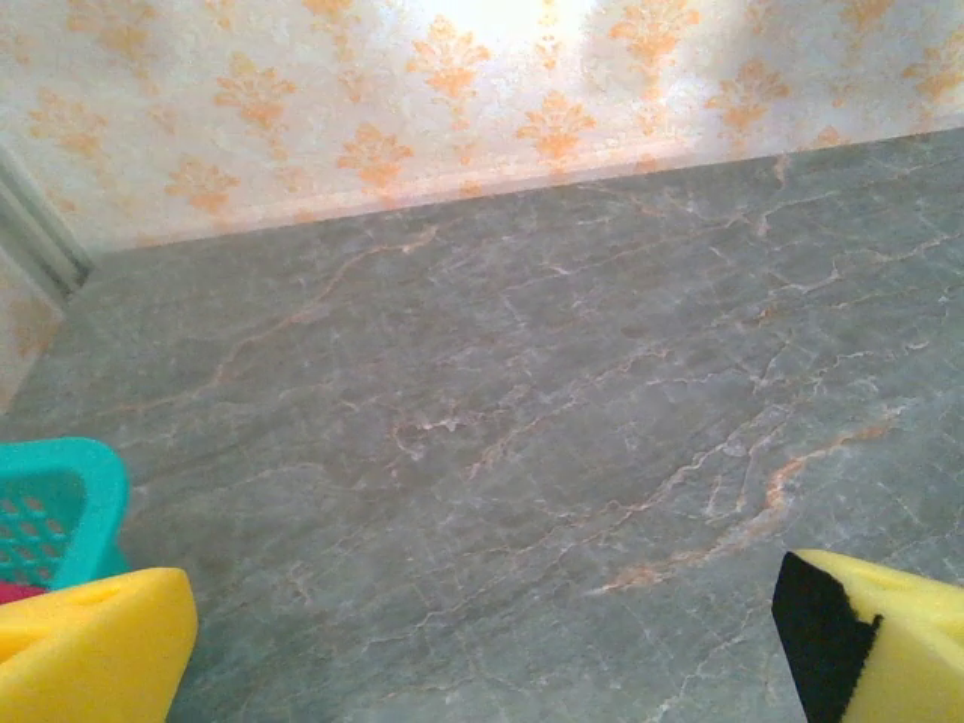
forward reach from the gripper tips to the teal basket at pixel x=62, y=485: 0.099 metres
the teal basket sideways correction: left: 0.151 metres
